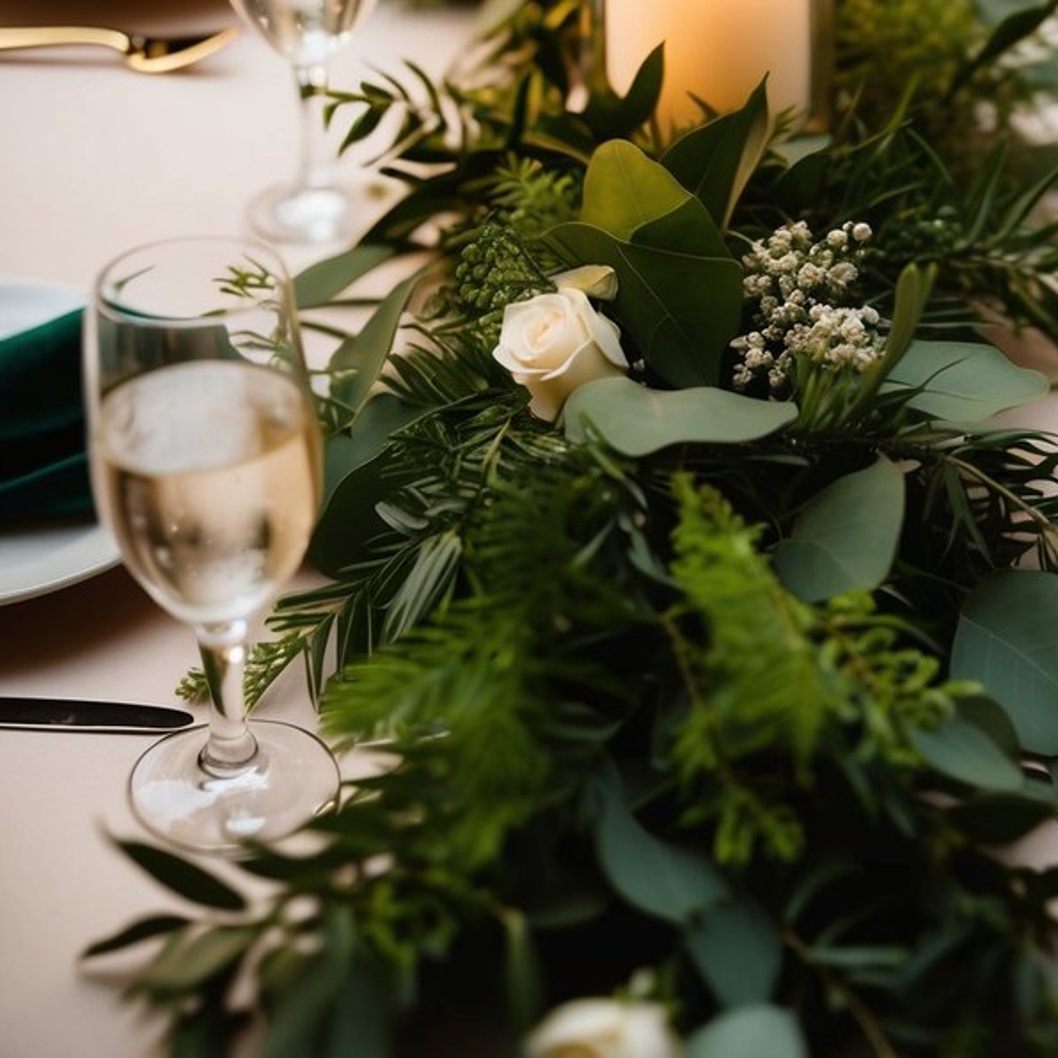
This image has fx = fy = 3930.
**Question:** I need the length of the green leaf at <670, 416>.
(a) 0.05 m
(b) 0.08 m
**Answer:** b

